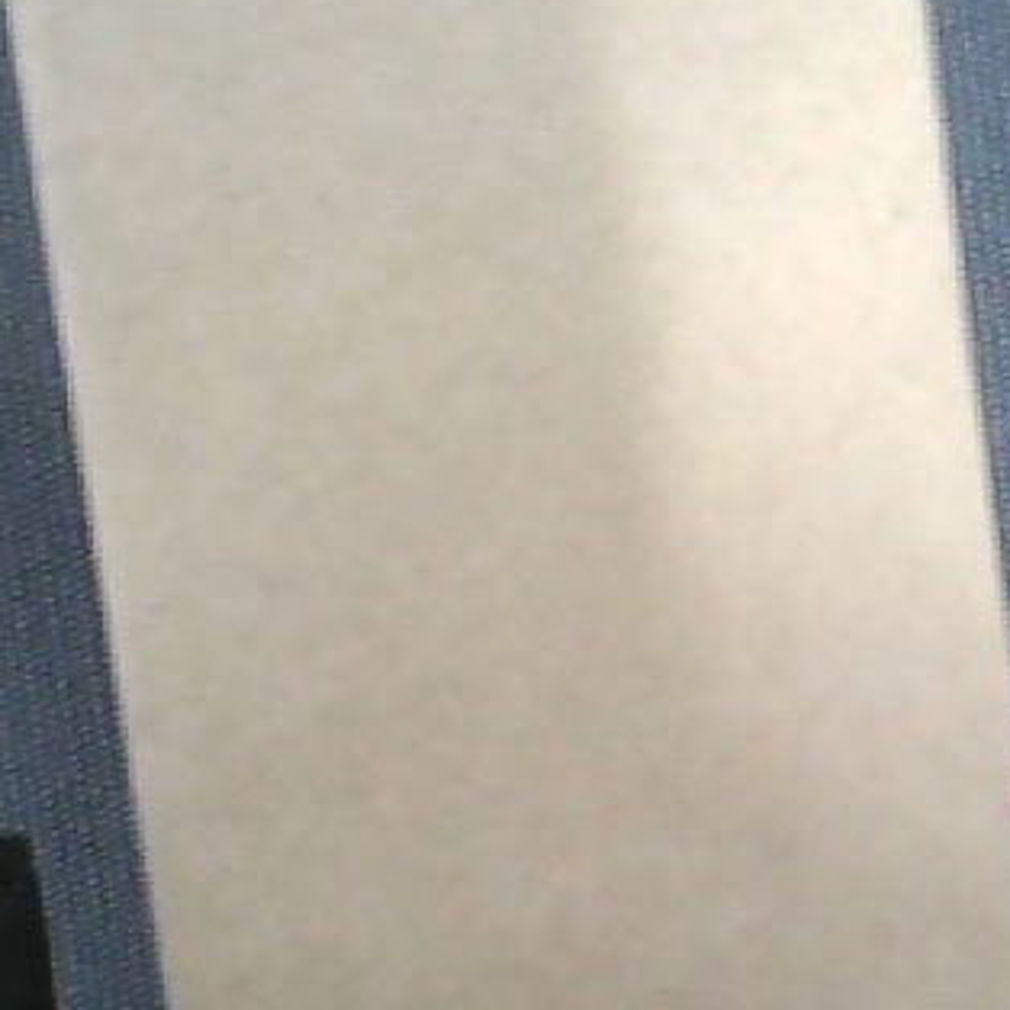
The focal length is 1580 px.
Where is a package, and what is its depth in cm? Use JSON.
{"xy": [525, 516], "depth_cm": 9.5}
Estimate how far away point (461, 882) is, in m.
0.10
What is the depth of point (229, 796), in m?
0.10
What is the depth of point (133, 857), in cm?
21.5
